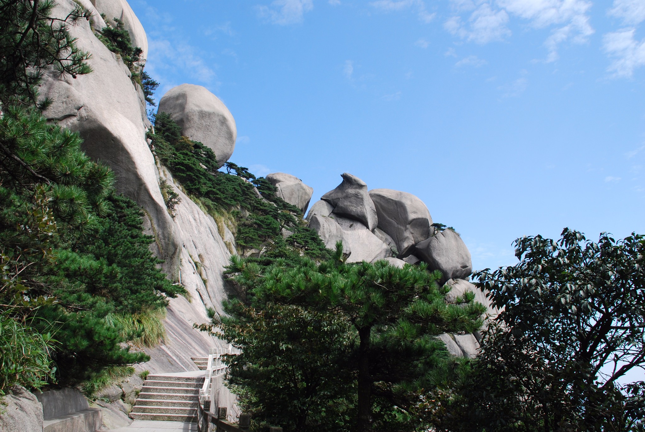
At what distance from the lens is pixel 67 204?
148 inches

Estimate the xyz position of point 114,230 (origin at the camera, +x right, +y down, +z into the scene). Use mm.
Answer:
(-4961, 345, 9688)

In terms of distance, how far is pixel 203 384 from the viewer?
8.54m

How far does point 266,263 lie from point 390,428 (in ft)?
43.7

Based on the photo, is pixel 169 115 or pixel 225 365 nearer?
pixel 225 365

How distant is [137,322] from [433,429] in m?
7.88

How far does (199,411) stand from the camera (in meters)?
7.06

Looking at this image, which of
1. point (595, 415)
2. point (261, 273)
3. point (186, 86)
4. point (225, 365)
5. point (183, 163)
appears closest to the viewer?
point (595, 415)

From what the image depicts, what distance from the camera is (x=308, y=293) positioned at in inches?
180

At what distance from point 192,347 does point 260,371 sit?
25.2 ft

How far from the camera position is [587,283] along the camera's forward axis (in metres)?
3.64

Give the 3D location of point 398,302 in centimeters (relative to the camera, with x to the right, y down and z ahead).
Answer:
(89, 102, 477)

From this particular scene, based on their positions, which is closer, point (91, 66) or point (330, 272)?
point (330, 272)

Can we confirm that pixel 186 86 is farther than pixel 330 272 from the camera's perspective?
Yes

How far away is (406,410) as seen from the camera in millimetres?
5016

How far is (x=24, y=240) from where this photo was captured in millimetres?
3787

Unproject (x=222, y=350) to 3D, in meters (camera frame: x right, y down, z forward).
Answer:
(-3.26, 4.38, 13.27)

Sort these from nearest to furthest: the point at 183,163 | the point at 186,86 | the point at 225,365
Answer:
1. the point at 225,365
2. the point at 183,163
3. the point at 186,86

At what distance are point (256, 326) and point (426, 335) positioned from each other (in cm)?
245

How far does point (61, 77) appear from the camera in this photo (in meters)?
10.5

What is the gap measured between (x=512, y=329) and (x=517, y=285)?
43 centimetres

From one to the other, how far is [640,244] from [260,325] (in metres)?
4.56

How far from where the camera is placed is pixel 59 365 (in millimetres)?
5172
